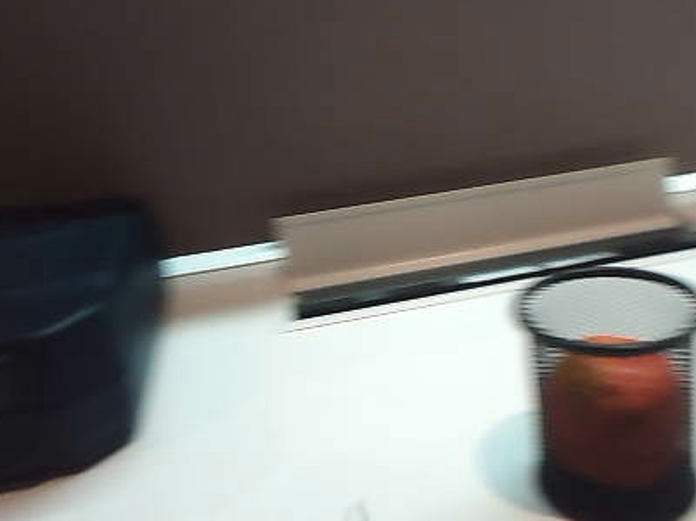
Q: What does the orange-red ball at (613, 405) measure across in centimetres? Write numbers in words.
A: six centimetres
